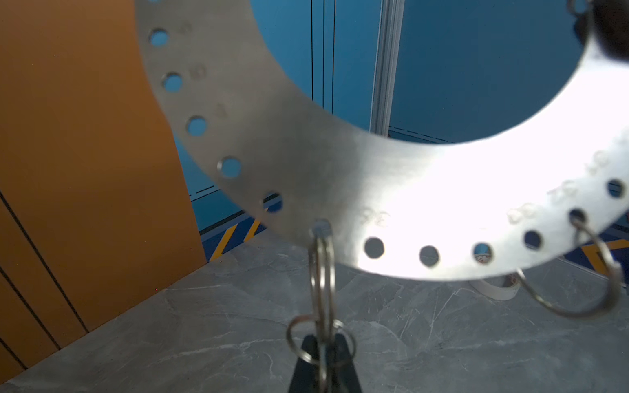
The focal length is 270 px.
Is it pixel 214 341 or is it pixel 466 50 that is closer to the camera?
pixel 214 341

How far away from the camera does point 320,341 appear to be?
82mm

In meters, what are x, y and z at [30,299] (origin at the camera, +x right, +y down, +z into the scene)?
(-0.388, 0.132, 0.392)

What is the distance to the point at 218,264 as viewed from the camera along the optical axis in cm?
58.3

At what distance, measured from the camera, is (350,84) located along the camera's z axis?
727mm

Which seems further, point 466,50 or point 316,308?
point 466,50

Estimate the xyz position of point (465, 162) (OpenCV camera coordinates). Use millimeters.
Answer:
(41, -9, 73)

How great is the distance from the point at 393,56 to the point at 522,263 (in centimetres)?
80.8

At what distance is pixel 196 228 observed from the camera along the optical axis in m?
0.540

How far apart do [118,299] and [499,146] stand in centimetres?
58.2

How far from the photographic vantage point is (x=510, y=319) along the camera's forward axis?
465 mm

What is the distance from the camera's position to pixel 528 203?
0.069 meters

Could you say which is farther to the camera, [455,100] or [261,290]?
[455,100]

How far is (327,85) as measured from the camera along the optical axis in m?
0.670

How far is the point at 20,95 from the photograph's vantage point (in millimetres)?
321

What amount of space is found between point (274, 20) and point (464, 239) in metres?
0.560

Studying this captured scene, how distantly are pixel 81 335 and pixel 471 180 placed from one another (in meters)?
0.602

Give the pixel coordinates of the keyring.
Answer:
[409, 190]
